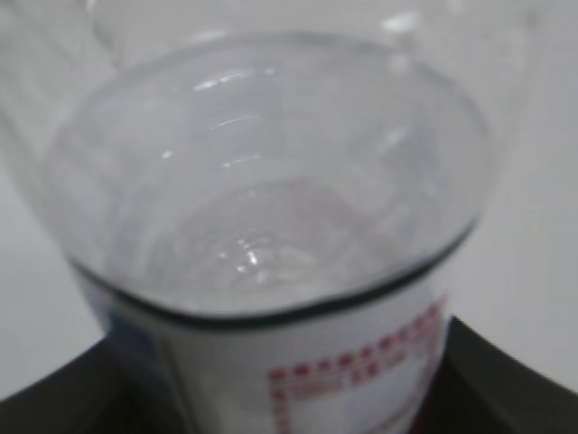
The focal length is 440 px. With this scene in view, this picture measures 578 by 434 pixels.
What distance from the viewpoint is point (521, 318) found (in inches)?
11.35

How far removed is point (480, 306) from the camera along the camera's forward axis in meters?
0.299

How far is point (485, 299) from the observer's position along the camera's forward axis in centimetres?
30.0

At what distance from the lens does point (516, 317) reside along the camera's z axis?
0.289 meters
